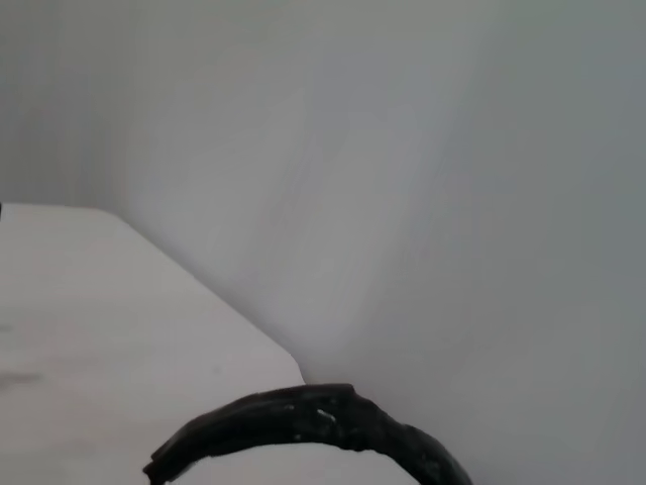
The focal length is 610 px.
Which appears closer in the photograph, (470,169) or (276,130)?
(470,169)

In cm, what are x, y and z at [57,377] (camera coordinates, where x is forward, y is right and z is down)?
(44.0, -19.5, 9.5)

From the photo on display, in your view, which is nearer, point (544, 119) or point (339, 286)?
point (544, 119)

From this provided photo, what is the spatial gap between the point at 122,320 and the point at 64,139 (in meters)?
0.445

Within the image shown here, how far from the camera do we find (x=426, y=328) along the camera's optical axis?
0.496m

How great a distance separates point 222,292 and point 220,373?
16.3 centimetres

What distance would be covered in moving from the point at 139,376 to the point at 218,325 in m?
0.127

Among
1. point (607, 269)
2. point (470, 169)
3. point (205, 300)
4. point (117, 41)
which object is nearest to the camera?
point (607, 269)

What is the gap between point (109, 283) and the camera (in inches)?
24.02

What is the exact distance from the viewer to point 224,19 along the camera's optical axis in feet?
2.107

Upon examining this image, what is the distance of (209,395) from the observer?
0.474 meters

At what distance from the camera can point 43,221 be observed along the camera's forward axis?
28.17 inches

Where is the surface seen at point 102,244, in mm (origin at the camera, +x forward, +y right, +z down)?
(700, -259, 0)

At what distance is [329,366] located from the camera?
56.3 centimetres

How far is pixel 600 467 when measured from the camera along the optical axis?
1.362 feet

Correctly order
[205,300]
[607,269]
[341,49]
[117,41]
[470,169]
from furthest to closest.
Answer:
1. [117,41]
2. [205,300]
3. [341,49]
4. [470,169]
5. [607,269]

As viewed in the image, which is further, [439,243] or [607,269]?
[439,243]

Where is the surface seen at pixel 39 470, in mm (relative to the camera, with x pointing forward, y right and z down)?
(352, -166, 129)

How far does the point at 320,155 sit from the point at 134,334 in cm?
22.9

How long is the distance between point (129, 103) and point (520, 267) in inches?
21.35

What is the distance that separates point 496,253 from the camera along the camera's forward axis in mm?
455

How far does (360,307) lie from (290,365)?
8.6cm

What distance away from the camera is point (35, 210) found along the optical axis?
0.749 meters
